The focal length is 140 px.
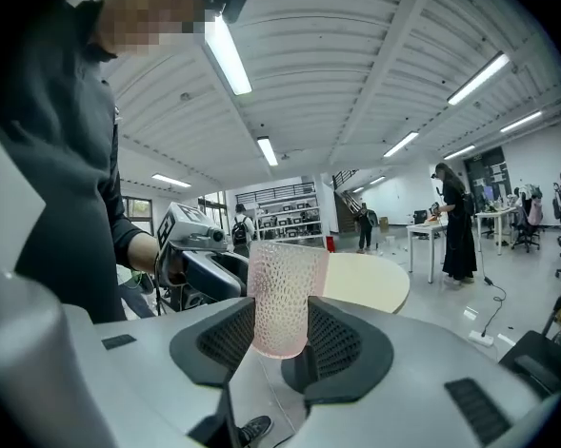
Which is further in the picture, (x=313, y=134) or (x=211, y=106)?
(x=313, y=134)

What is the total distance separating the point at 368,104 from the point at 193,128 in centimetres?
292.9

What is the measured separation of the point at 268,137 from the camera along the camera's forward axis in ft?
7.588

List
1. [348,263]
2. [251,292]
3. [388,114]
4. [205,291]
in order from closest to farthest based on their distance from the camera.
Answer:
[251,292], [205,291], [348,263], [388,114]

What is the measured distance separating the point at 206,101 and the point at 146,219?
4216 mm

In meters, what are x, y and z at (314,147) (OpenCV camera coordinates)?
(0.873, -1.947, 3.375)

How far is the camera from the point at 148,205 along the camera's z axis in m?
3.720

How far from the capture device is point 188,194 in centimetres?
496.3

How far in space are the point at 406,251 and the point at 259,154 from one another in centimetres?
434.1

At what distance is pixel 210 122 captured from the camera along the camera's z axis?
198.0cm

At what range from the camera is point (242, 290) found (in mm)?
133

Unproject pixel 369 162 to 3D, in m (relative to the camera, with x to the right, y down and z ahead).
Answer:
(3.090, -2.169, 4.344)

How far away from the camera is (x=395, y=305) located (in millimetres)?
367

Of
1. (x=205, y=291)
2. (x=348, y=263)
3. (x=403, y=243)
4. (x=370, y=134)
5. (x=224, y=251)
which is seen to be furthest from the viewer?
(x=403, y=243)

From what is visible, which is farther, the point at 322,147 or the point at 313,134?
the point at 322,147

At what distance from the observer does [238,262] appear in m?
0.222

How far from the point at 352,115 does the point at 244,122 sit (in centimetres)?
197.2

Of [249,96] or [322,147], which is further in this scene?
[322,147]

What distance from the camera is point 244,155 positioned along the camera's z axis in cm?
337.6

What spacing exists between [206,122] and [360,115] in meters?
2.637

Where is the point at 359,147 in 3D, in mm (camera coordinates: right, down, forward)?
(2210, -2138, 3464)

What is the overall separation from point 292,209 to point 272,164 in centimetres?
156.9

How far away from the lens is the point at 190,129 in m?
2.013
